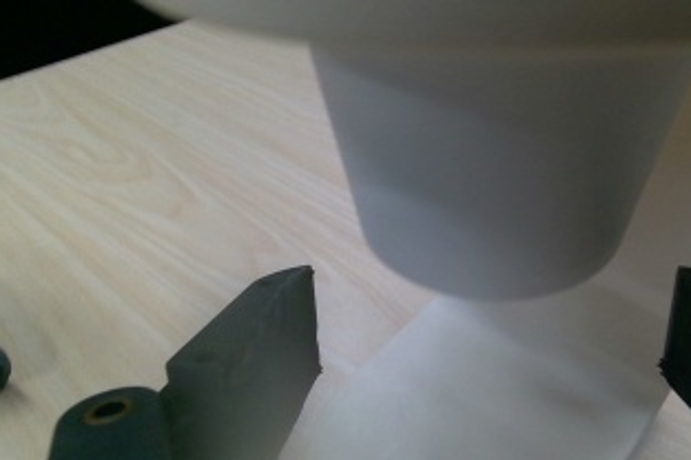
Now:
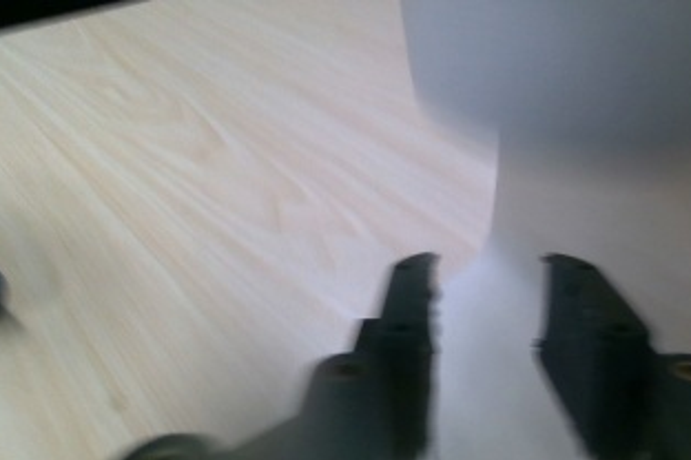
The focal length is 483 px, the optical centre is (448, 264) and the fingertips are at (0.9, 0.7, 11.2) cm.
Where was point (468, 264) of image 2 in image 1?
[427, 304]
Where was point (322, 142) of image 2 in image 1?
[288, 190]
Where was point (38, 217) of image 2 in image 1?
[25, 289]
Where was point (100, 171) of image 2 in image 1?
[78, 235]
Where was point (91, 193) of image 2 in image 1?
[73, 259]
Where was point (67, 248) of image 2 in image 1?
[58, 317]
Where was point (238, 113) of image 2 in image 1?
[204, 166]
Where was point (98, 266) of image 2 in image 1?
[90, 330]
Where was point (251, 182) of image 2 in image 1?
[225, 235]
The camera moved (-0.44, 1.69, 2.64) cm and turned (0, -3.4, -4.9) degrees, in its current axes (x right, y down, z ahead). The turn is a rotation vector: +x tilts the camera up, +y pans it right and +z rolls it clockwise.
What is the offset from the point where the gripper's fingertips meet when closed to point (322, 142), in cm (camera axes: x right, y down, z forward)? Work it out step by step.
In image 1: (288, 190)
Lens distortion: small
With the camera's turn undone = (288, 190) rotated by (0, 3.4, 4.9) degrees = (326, 179)
Shift in y = 179 − 142 = 37 px
Pixels from centre = 179 − 264 = -85 px
Depth = (focal length × move down − pixels from centre × move ahead) / shift = (483 × 1.69 − (-85) × 2.64) / 37 = (816.27 − (-224.4)) / 37 = 1040.67 / 37 = 28.1 cm
Right of the camera = (x − centre x) × depth / focal length = (322 − 448) × 28.1 / 483 = -7.3 cm
Down from the camera = (y − centre y) × depth / focal length = (142 − 264) × 28.1 / 483 = -7.1 cm
Offset = (right, down, depth) − fingertips = (-7.3, -7.1, 28.1) − (0.9, 0.7, 11.2) = (-8.2, -7.8, 16.9) cm
If I closed now, would that point be between the fingertips? no
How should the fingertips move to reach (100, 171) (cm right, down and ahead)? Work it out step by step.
In image 1: (78, 235)
Lens distortion: small
With the camera's turn undone = (78, 235) rotated by (0, 3.4, 4.9) degrees = (125, 207)
Shift in y = 207 − 171 = 36 px
Pixels from centre = 207 − 264 = -57 px
Depth = (focal length × move down − pixels from centre × move ahead) / shift = (483 × 1.69 − (-57) × 2.64) / 36 = (816.27 − (-150.48)) / 36 = 966.75 / 36 = 26.9 cm
Right of the camera ≈ -19.6 cm
Down from the camera ≈ -5.3 cm
Offset = (right, down, depth) − fingertips = (-19.6, -5.3, 26.9) − (0.9, 0.7, 11.2) = (-20.5, -6.0, 15.7) cm
If I closed now, would that point be between the fingertips? no
